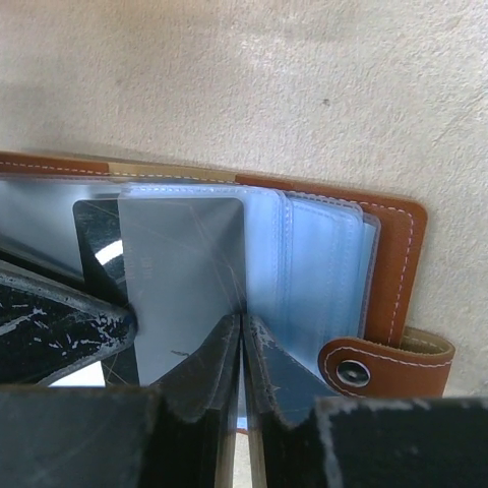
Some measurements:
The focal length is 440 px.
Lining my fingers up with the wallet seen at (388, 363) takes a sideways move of 4.3 centimeters right.
